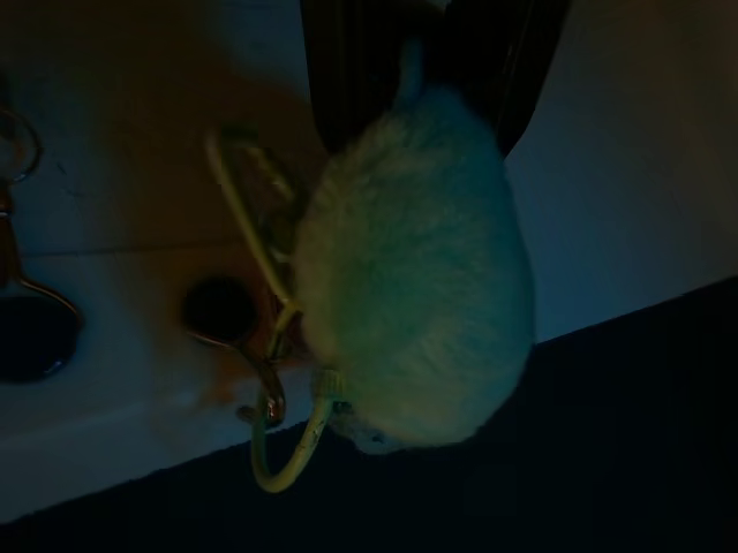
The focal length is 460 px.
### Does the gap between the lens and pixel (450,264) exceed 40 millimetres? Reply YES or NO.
YES

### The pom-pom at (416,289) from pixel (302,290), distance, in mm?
20

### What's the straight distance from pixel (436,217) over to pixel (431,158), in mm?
8

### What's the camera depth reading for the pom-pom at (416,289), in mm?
64

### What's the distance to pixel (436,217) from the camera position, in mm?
65

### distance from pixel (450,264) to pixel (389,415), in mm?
25

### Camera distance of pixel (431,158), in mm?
65

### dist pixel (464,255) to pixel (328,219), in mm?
21

